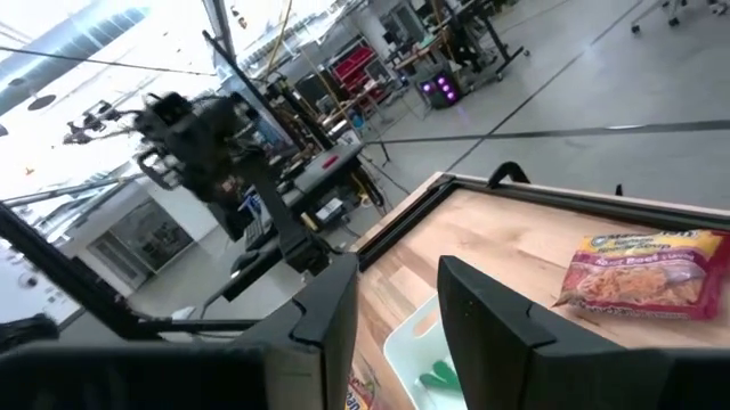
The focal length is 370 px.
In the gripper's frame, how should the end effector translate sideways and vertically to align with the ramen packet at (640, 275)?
right: 25.7 centimetres / down: 13.3 centimetres
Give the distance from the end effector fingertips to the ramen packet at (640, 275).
36.2 centimetres
